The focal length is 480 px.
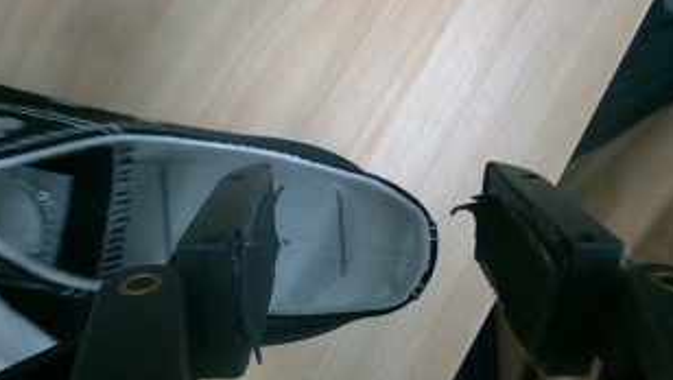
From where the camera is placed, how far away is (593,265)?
75 mm

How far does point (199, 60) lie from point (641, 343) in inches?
6.40

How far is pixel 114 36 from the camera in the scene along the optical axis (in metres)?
0.171

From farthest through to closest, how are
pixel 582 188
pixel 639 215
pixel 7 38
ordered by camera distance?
pixel 582 188
pixel 639 215
pixel 7 38

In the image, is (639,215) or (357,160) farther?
(639,215)

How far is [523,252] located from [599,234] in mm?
15

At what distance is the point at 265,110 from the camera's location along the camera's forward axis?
0.184 m

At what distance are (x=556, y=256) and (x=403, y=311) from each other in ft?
0.410

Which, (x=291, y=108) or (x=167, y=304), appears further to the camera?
(x=291, y=108)

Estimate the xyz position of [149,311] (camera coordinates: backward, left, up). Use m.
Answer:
(-0.068, 0.027, -0.018)

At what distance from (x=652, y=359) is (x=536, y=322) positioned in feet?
0.075

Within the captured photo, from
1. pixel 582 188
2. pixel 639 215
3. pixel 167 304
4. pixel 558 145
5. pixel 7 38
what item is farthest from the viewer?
pixel 582 188

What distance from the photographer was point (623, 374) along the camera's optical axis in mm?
71

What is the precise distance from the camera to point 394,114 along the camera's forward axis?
0.197m

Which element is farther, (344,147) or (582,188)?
(582,188)

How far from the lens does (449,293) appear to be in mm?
203

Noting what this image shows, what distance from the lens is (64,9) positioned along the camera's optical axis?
0.167m

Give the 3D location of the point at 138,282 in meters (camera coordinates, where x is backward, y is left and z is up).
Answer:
(-0.076, 0.032, -0.015)

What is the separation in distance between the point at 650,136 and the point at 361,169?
0.638 feet

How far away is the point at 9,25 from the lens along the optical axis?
0.533ft

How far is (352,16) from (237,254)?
141 millimetres

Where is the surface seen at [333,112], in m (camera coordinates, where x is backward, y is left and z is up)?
(-0.190, 0.001, 0.031)

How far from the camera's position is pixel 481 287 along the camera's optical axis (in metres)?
0.206
